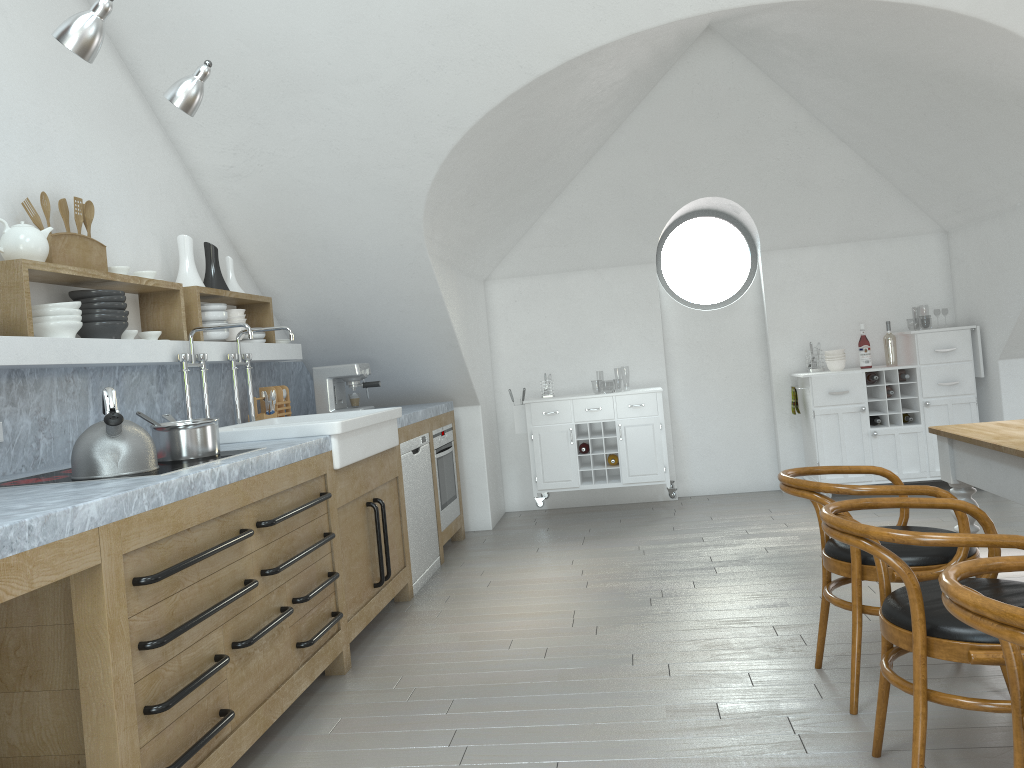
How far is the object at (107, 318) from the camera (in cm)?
354.1
